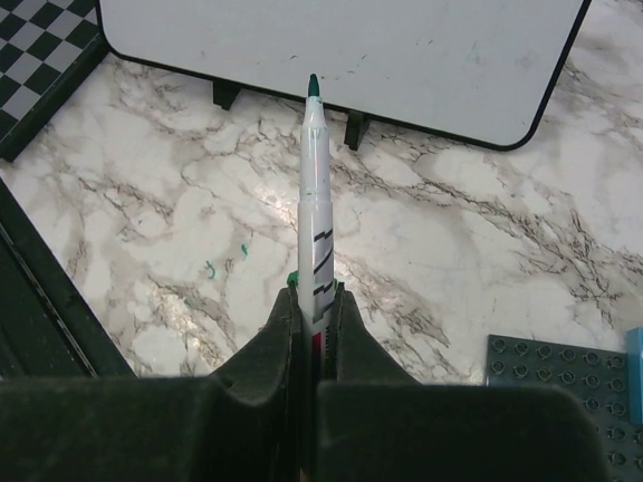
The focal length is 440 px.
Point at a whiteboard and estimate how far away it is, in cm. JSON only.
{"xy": [456, 55], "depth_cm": 34.7}
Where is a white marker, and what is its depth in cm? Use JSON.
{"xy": [317, 289], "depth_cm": 12.3}
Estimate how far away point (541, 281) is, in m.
0.349
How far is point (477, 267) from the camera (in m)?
0.362
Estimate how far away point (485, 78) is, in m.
0.352
